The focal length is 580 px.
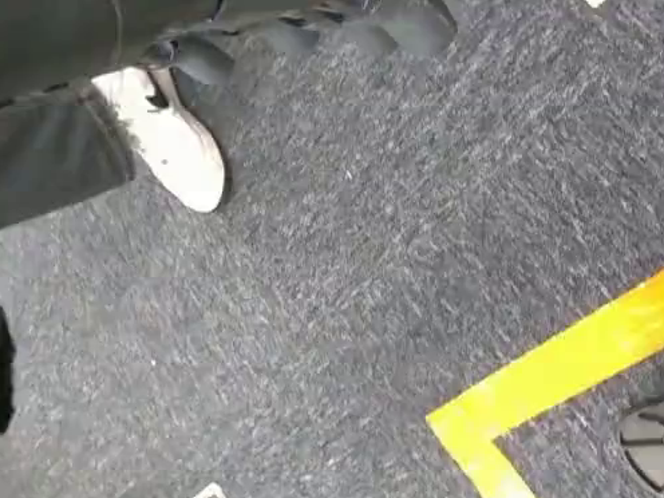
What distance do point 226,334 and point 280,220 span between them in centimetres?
12.5

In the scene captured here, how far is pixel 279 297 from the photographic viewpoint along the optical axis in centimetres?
50.9

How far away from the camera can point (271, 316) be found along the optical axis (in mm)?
516

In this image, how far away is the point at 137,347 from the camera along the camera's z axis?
59.6 cm

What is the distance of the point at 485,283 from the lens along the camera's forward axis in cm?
42.7

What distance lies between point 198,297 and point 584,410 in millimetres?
342

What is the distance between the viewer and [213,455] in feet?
1.861

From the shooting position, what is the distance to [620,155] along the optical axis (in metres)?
0.378

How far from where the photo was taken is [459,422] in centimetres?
44.6

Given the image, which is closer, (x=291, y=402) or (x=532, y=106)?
(x=532, y=106)

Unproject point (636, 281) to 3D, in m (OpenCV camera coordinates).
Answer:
(0.198, 0.021, 0.381)

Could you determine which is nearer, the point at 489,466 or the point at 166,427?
the point at 489,466

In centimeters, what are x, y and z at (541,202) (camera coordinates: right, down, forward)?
(14.4, -3.2, 40.3)

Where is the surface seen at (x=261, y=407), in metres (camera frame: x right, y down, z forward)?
(-0.065, 0.146, 0.532)

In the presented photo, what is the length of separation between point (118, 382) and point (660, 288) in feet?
1.694

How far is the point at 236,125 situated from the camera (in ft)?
1.664

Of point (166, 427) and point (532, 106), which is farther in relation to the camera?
point (166, 427)

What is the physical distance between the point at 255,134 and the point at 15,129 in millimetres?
192

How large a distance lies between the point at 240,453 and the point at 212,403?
2.13 inches

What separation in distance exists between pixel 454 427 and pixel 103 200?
40.7 centimetres

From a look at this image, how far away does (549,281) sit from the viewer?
0.406 m
